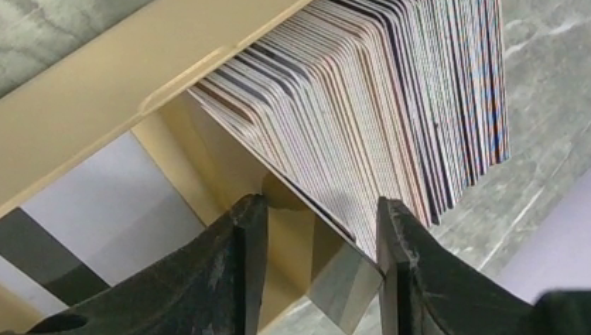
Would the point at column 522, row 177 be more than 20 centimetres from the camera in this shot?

Yes

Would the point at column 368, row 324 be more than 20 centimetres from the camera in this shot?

Yes

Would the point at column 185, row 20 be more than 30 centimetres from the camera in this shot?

No

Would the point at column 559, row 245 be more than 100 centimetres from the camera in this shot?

No

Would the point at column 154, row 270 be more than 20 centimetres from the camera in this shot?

No

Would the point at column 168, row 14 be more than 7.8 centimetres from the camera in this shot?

Yes

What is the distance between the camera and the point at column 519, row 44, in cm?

28.3 centimetres

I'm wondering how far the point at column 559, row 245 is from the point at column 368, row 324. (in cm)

20.2 centimetres

